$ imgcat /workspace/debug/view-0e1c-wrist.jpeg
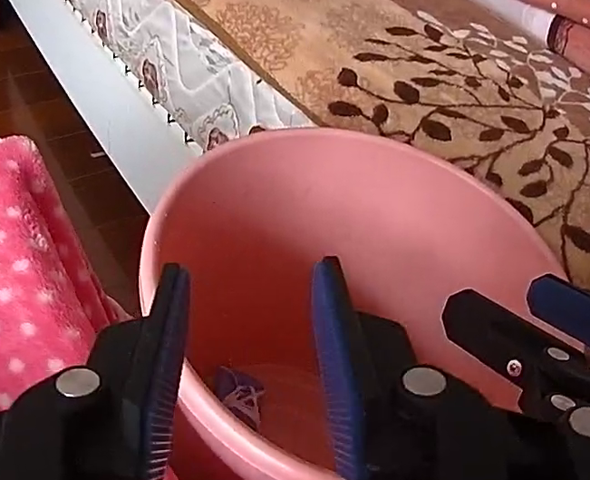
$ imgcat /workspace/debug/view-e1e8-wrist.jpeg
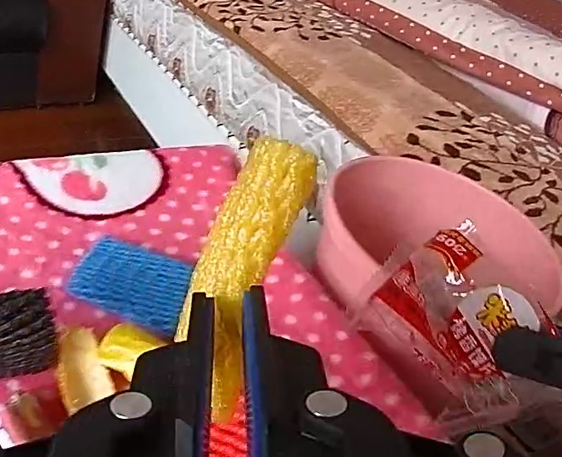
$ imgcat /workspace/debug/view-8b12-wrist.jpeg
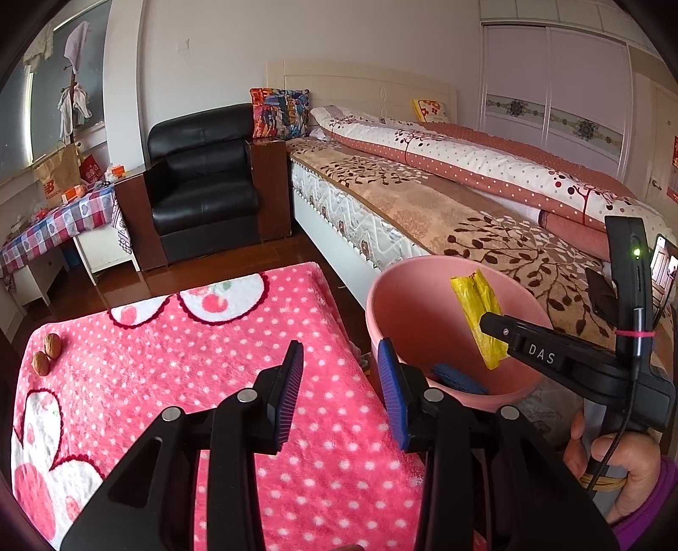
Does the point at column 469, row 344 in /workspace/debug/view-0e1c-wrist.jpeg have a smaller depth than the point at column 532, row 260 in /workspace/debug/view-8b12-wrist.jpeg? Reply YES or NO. YES.
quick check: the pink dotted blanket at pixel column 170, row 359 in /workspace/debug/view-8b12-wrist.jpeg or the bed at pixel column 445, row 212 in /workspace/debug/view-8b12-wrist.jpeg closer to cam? pink dotted blanket
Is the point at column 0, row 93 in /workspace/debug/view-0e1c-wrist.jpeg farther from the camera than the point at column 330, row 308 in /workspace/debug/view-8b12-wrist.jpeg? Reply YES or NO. YES.
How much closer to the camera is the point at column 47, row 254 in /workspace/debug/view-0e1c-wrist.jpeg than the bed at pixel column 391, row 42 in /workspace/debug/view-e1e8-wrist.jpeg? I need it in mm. 625
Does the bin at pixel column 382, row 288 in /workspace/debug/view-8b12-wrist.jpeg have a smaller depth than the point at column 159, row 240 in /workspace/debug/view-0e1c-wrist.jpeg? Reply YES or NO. NO.
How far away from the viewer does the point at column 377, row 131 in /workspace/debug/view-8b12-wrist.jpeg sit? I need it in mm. 958
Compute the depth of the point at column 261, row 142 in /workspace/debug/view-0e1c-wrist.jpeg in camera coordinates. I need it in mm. 311
